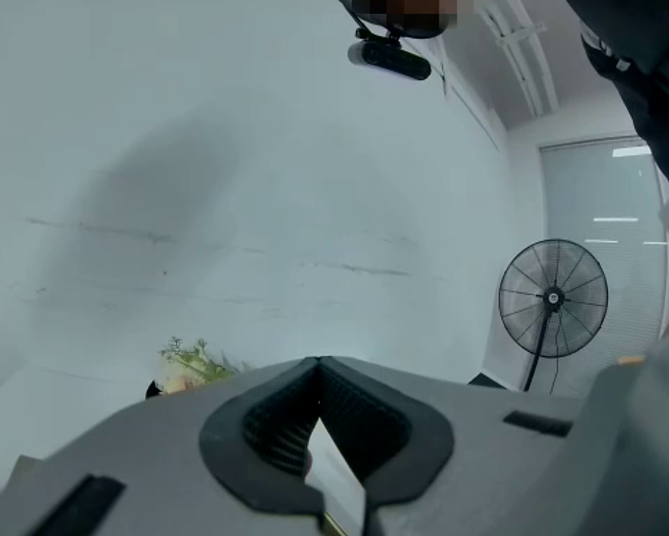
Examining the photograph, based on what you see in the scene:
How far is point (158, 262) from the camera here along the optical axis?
1.058ft

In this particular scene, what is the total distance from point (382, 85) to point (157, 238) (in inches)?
34.31

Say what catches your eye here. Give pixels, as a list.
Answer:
- standing fan (551, 297)

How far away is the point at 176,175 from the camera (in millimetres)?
324

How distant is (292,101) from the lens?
440 millimetres

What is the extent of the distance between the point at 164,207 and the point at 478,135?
5.704ft

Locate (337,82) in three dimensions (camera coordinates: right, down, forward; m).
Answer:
(0.021, -0.568, 0.507)

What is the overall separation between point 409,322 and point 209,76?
946mm

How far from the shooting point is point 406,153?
0.687m

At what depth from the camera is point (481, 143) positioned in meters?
1.152

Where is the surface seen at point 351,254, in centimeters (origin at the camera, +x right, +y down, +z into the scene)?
(4.6, -3.8, 57.3)

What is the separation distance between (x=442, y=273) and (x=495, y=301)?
2.946 feet

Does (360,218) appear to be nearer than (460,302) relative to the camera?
Yes

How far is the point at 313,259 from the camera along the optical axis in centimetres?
51.0

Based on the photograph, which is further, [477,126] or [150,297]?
[477,126]

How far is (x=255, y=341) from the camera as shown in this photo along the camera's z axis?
17.42 inches

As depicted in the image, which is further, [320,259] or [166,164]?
[320,259]

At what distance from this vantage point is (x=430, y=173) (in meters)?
0.772
